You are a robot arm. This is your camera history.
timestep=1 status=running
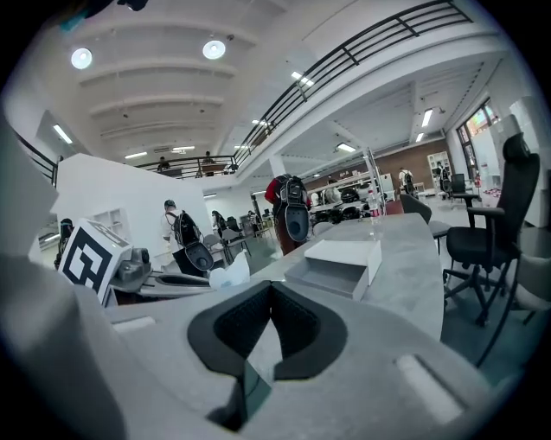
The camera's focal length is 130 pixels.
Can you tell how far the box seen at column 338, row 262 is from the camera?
37 cm
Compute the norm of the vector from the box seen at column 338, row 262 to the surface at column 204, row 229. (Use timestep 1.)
328 cm
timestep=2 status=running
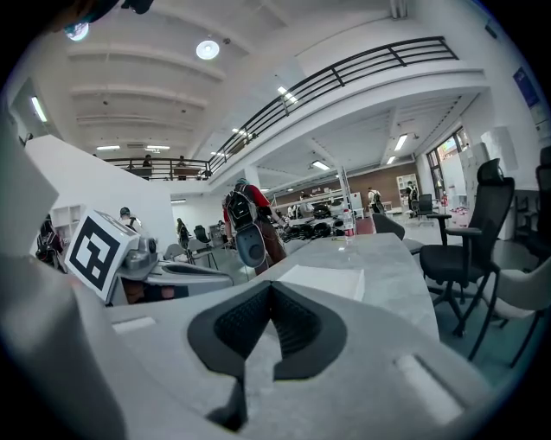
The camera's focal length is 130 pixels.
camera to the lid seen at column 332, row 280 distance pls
35 cm
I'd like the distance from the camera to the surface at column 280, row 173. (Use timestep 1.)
329 cm
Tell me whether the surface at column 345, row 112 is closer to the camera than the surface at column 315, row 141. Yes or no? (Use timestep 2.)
yes
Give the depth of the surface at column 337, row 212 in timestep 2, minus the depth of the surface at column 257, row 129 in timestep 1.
-170 cm
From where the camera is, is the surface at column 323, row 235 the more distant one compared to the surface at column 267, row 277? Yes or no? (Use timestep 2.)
yes
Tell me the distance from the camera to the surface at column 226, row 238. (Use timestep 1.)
325 cm
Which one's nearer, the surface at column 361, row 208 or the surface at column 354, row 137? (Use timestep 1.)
the surface at column 361, row 208
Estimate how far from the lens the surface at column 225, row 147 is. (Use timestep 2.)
413 cm
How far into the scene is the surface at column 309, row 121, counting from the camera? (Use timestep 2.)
203 cm
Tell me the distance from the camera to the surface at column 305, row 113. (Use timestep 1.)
213 cm
